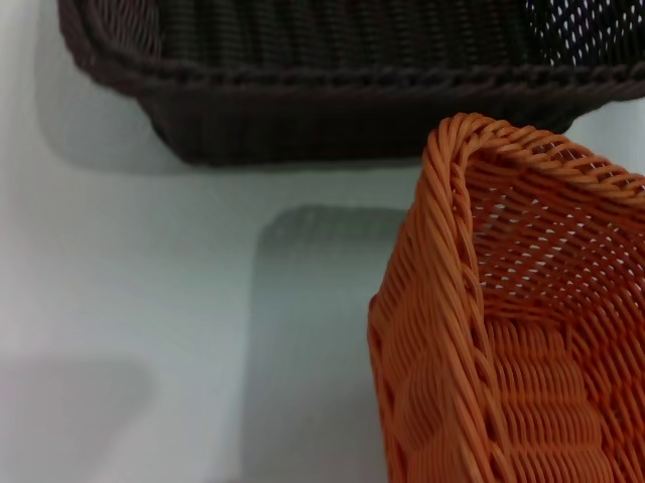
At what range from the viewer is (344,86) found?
1.476 feet

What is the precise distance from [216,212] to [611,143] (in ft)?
1.44

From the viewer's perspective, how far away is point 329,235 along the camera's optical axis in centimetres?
55.1

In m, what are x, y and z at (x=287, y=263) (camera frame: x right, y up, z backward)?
(-0.025, -0.017, -0.535)

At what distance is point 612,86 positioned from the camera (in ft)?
1.65

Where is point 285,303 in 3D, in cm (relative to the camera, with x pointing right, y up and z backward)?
(-2.6, -5.1, -52.2)

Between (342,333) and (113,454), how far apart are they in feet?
0.65

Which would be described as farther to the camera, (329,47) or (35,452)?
(329,47)

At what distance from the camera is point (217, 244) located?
53.3 cm

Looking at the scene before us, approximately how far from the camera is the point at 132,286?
0.51 meters

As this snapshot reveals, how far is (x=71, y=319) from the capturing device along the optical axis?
492 millimetres

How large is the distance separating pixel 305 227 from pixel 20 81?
290 millimetres

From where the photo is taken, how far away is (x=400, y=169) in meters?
0.58

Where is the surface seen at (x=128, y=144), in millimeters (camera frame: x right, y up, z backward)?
(-168, 90, -554)

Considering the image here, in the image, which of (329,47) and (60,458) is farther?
(329,47)

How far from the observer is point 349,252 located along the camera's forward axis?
549 mm

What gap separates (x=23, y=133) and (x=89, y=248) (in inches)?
4.88

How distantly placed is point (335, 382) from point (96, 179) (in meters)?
0.27

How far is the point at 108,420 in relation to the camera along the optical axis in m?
0.47

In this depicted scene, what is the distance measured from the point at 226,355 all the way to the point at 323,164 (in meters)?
0.20
